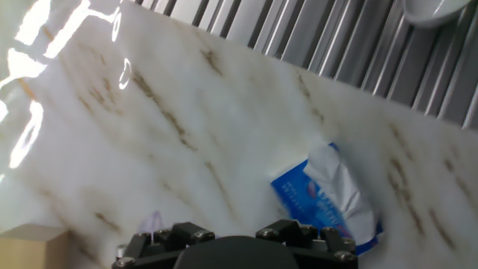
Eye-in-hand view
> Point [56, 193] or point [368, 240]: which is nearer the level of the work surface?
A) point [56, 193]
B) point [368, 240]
A
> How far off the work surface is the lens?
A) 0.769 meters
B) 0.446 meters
B
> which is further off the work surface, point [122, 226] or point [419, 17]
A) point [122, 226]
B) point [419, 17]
B
